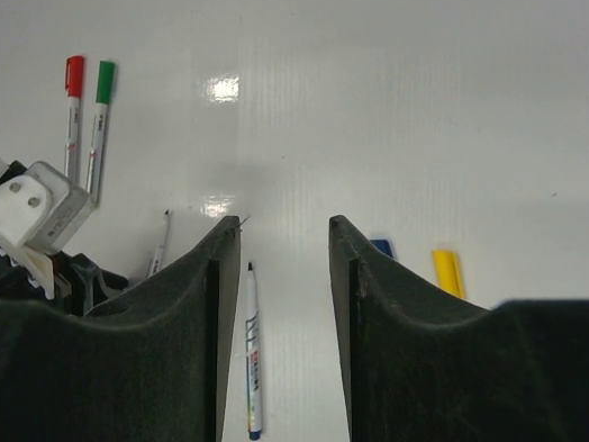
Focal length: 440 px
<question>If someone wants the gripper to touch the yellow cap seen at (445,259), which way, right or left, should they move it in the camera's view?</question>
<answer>right</answer>
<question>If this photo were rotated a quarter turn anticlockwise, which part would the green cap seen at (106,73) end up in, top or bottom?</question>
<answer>bottom</answer>
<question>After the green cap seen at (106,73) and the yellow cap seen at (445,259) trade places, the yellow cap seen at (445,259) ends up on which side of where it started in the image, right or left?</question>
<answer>left</answer>
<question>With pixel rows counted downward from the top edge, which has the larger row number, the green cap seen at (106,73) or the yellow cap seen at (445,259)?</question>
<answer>the yellow cap</answer>
